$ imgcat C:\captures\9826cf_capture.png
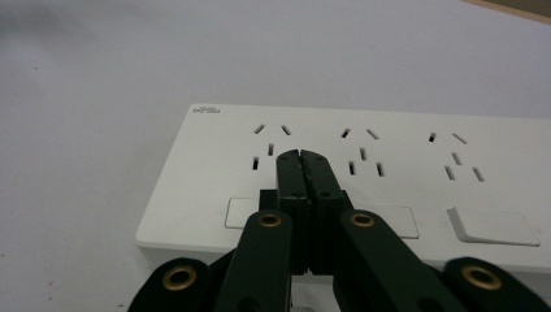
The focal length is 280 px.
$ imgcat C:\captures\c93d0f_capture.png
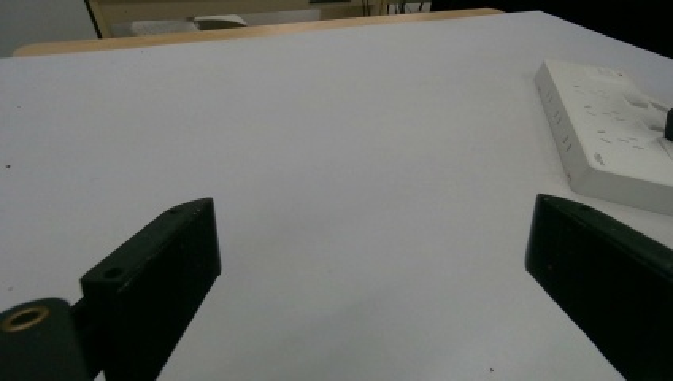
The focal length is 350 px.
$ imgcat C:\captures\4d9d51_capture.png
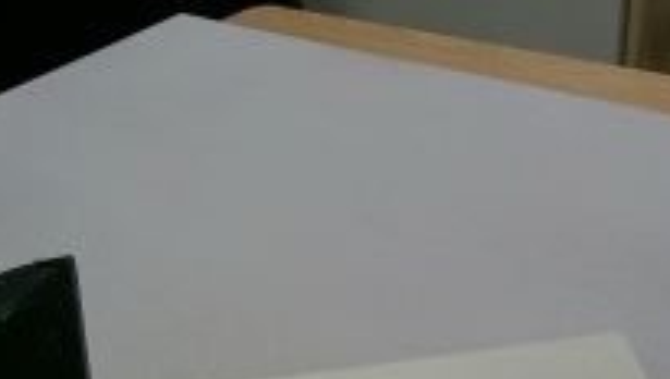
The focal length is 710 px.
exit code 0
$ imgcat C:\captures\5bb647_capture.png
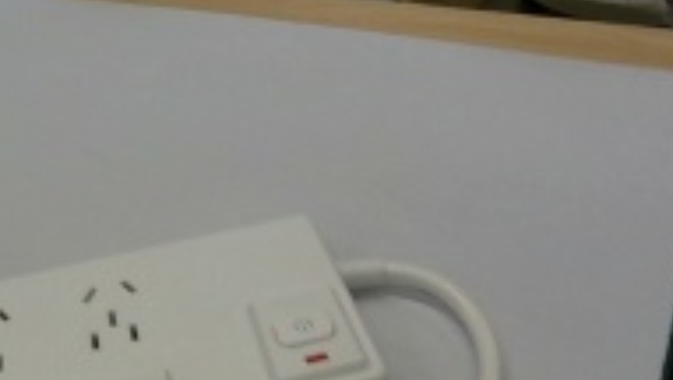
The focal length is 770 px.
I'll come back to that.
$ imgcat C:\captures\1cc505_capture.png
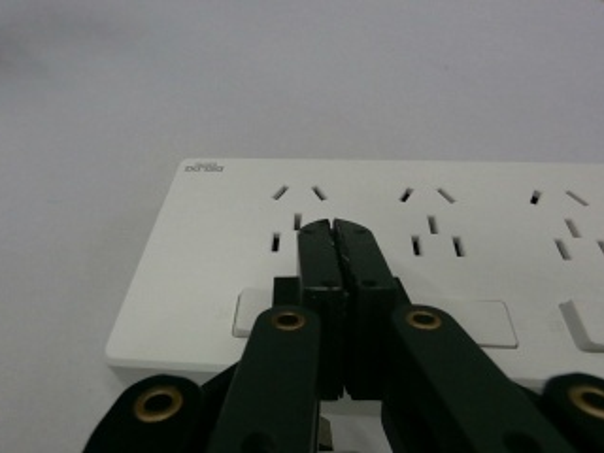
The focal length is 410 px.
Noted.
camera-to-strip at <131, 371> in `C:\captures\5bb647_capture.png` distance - 22 centimetres
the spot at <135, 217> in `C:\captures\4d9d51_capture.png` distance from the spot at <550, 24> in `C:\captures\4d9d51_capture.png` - 132 centimetres
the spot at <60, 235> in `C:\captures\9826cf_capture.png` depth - 13 centimetres
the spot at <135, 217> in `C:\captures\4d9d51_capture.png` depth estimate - 40 centimetres
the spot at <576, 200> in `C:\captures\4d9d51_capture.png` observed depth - 36 centimetres
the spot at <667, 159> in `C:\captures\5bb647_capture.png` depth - 35 centimetres
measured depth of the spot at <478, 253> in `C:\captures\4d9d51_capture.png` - 33 centimetres
